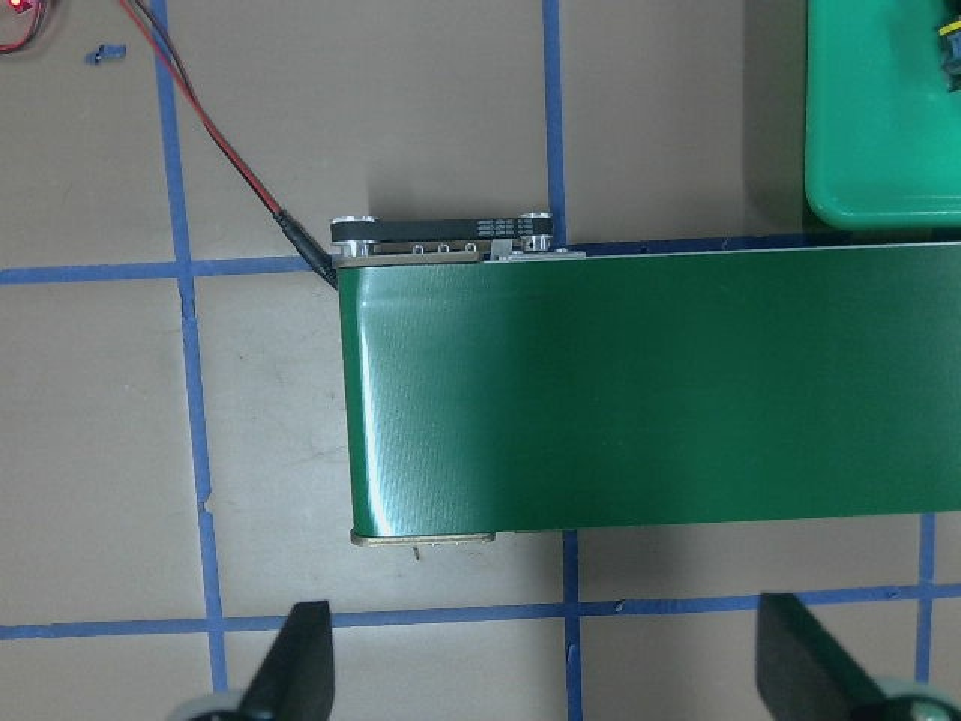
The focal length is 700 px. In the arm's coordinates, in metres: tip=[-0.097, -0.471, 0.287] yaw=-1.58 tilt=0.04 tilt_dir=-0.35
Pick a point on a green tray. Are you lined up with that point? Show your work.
Green tray: at (882, 108)
Spot straight below the gripper: (505, 439)
Error right in the picture ≈ 0.238 m
Error up in the picture ≈ 0.188 m
Picture right, in the arm's axes = (cos(yaw), sin(yaw)) = (cos(-1.58), sin(-1.58)) = (-0.009, -1.000)
Picture up, in the arm's axes = (-sin(yaw), cos(yaw)) = (1.000, -0.009)
Move = error right * picture right + error up * picture up = 0.238 * (-0.009, -1.000) + 0.188 * (1.000, -0.009) = (0.186, -0.240) m
New position = tip + move = (-0.097, -0.471) + (0.186, -0.240) = (0.089, -0.711) m
Length of the move = sqrt(0.186^2 + (-0.240)^2) = 0.304 m
Lined up (within 0.02 m)? 0.304 >= 0.02, so no
